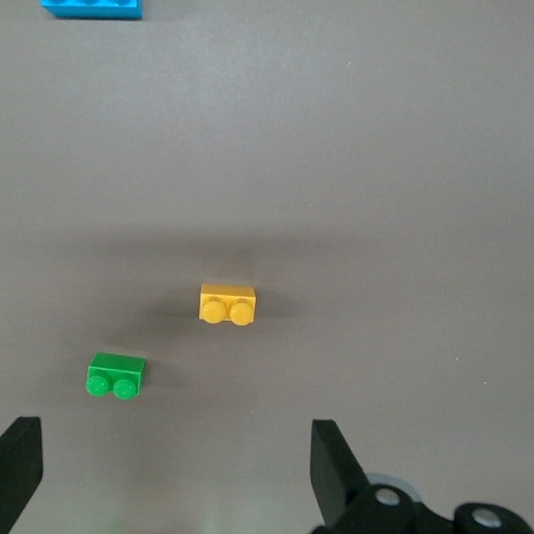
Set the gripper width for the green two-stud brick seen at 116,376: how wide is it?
~6.5 cm
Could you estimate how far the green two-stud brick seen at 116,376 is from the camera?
~53.7 cm
